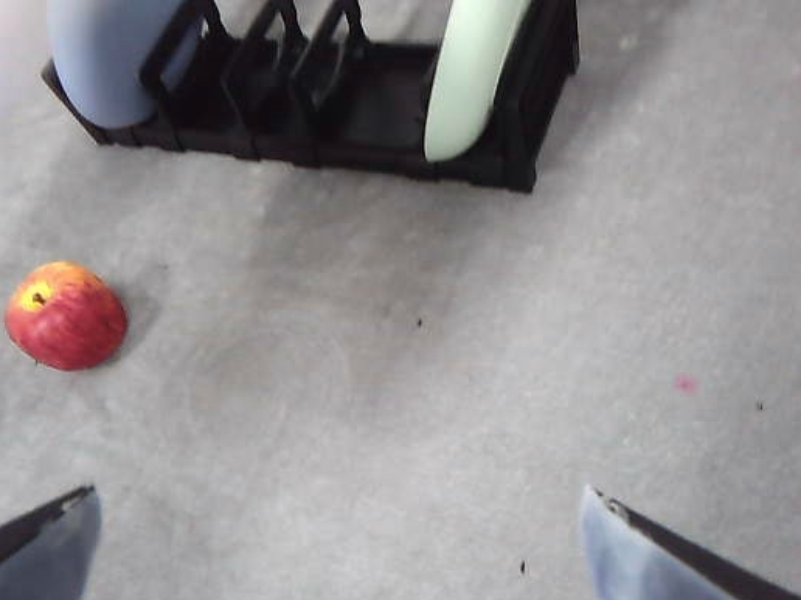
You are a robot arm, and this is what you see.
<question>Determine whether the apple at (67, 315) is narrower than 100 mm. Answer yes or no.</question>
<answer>Yes.</answer>
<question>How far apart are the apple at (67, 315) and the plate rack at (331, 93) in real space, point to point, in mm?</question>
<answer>254 mm.</answer>
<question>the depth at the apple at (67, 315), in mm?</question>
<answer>468 mm.</answer>
